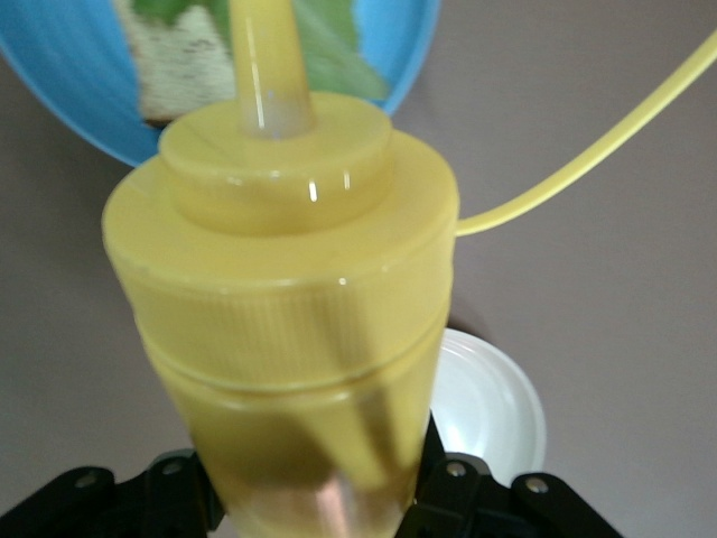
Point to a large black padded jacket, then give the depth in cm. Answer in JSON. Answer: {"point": null, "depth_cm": null}
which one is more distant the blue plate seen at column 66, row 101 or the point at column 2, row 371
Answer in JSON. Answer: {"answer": "point at column 2, row 371"}
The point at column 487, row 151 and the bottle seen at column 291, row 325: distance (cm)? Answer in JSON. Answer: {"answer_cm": 22.5}
